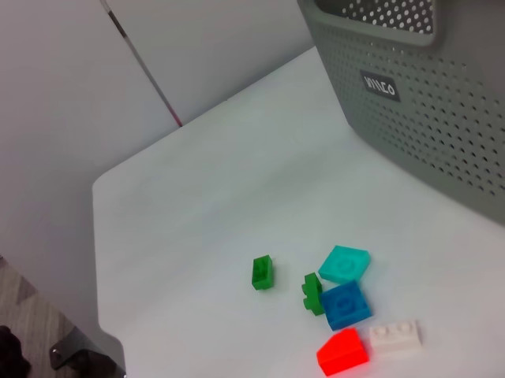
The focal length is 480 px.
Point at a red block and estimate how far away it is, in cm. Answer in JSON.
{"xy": [343, 351], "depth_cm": 32.4}
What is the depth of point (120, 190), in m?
0.736
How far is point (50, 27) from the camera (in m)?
0.713
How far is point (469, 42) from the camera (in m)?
0.265
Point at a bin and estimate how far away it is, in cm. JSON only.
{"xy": [426, 94], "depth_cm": 33.6}
